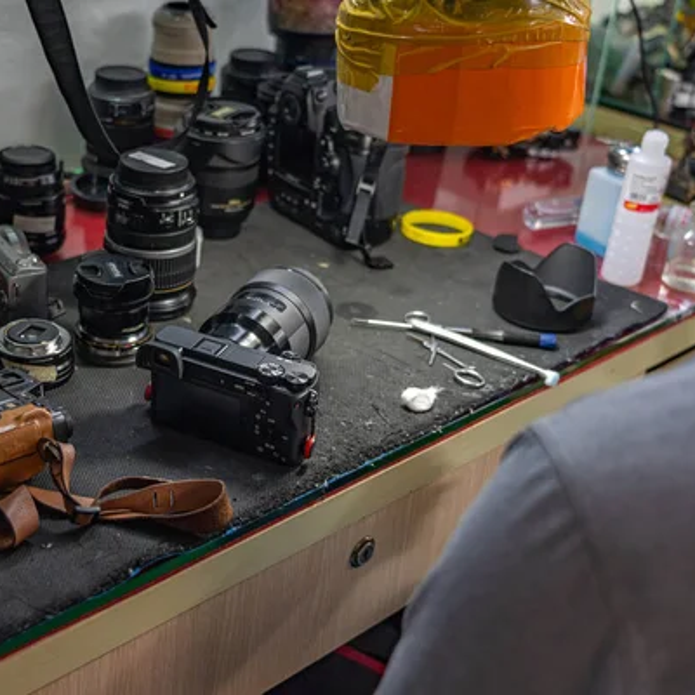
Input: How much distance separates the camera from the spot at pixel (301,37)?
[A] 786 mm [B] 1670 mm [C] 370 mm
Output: [B] 1670 mm
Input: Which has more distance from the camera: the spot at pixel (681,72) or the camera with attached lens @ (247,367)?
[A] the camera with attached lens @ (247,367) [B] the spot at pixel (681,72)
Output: [B] the spot at pixel (681,72)
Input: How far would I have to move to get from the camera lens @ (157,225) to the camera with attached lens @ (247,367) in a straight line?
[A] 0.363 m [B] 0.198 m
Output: [B] 0.198 m
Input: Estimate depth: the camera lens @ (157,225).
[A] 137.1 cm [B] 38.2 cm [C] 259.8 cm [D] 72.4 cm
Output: [A] 137.1 cm
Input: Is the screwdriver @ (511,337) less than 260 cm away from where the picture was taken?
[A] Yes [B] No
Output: [A] Yes
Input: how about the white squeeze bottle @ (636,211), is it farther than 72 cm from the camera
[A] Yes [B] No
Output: [A] Yes
